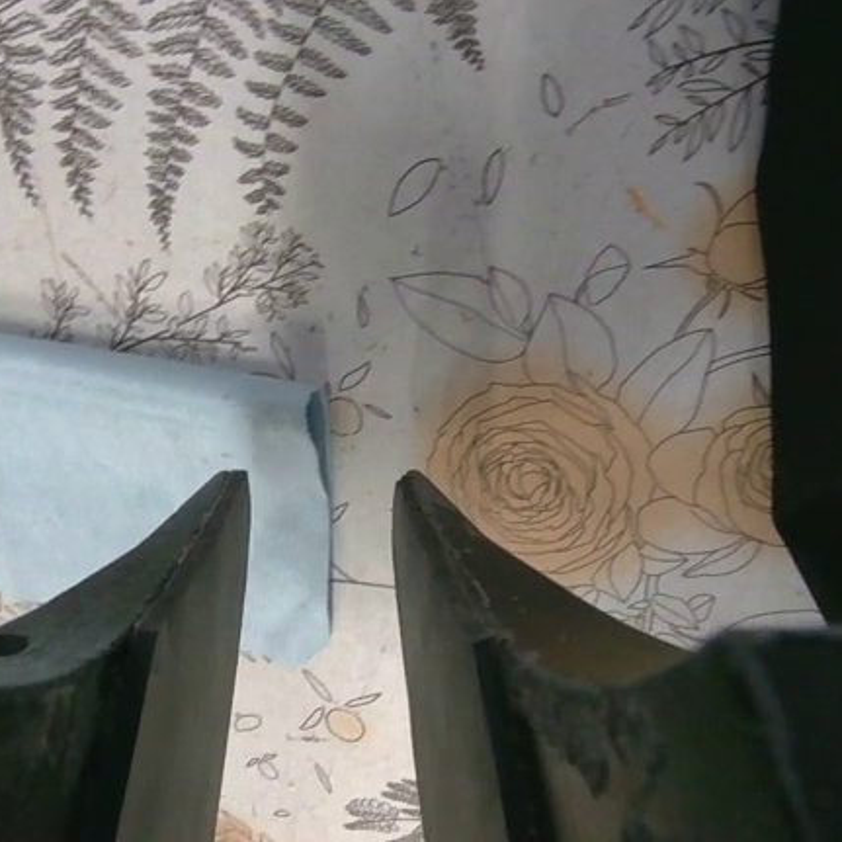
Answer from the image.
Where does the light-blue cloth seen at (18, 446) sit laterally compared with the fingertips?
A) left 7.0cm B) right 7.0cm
A

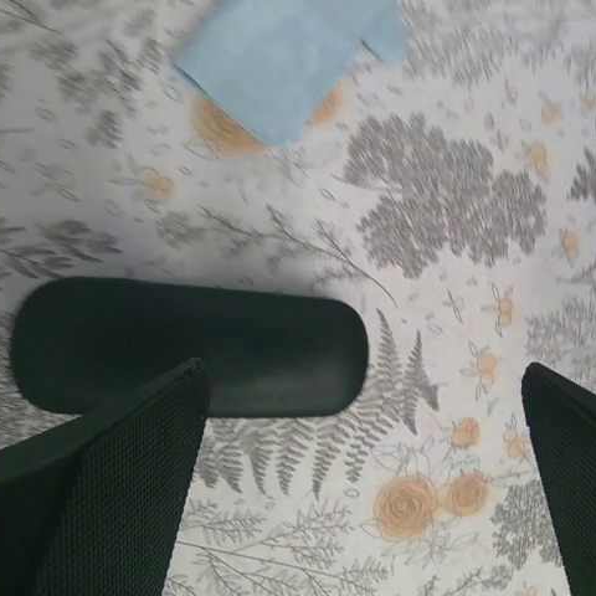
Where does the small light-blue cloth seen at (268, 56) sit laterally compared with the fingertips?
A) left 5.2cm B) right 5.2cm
A

